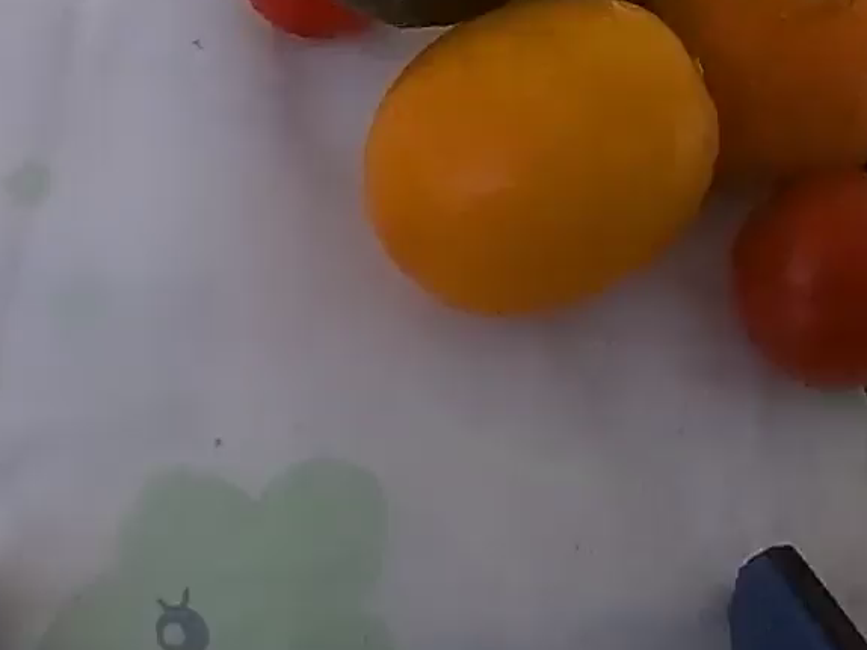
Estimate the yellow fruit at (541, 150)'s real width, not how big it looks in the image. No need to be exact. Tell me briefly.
The yellow fruit at (541, 150): about 4 centimetres.
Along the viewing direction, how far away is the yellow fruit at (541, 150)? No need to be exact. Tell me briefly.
Close to 10 centimetres.
